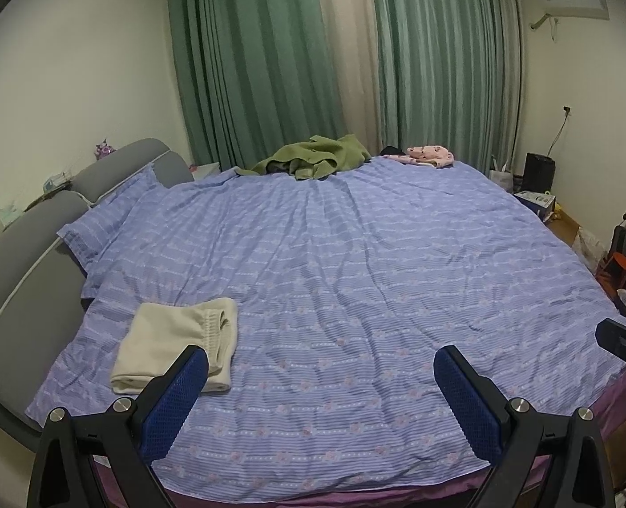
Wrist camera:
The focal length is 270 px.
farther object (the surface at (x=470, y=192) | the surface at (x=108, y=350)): The surface at (x=470, y=192)
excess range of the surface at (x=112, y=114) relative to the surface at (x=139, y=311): 63.2 cm
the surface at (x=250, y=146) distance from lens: 230.1 cm
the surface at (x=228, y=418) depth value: 43.3 cm
